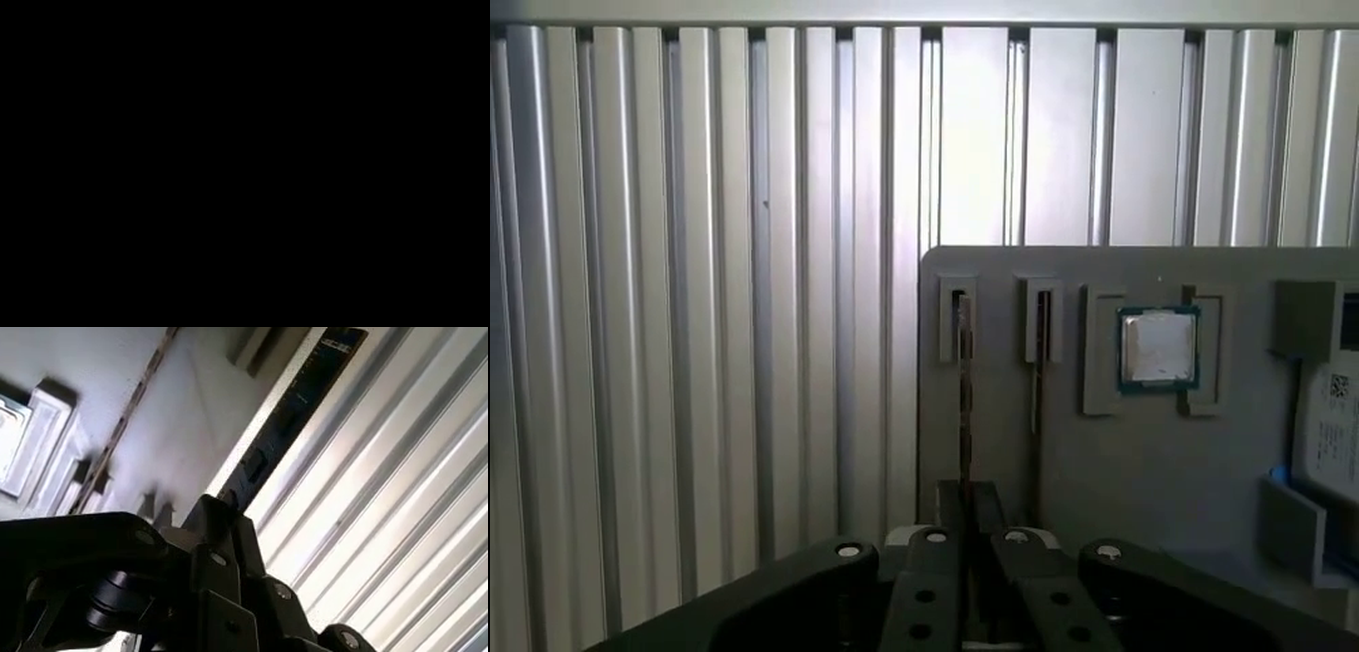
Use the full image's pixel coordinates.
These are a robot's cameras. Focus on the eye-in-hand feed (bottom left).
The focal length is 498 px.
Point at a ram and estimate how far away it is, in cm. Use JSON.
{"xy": [289, 411], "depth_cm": 14.3}
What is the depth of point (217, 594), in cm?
10.0
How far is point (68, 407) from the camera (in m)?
0.212
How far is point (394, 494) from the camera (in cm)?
25.6
